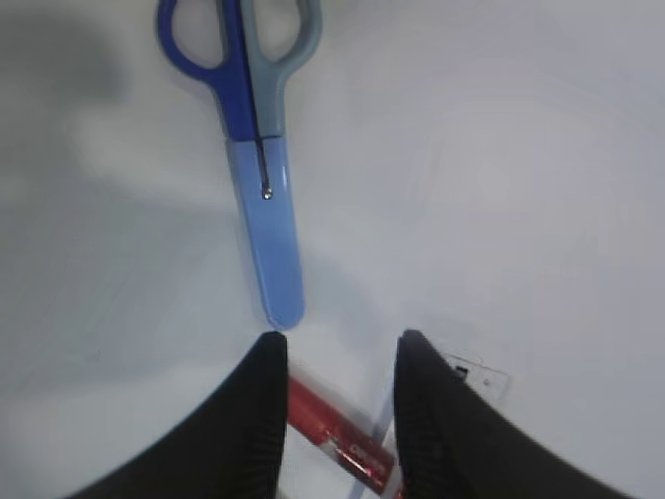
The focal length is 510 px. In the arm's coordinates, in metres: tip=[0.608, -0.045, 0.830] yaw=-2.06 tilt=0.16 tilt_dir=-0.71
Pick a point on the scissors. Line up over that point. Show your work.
Scissors: at (247, 83)
Going straight down, the gripper lands at: (333, 278)
Offset right in the picture ≈ -0.029 m
Offset up in the picture ≈ 0.068 m
Picture right, in the arm's axes = (cos(yaw), sin(yaw)) = (cos(-2.06), sin(-2.06)) = (-0.470, -0.883)
Picture up, in the arm's axes = (-sin(yaw), cos(yaw)) = (0.883, -0.470)
Move = offset right × picture right + offset up × picture up = -0.029 × (-0.470, -0.883) + 0.068 × (0.883, -0.470) = (0.074, -0.006) m
New position = tip + move = (0.608, -0.045) + (0.074, -0.006) = (0.682, -0.051) m
Length of the move = √(0.074² + (-0.006)²) = 0.074 m
Lined up before the move (within 0.02 m)? 0.074 ≥ 0.02, so no
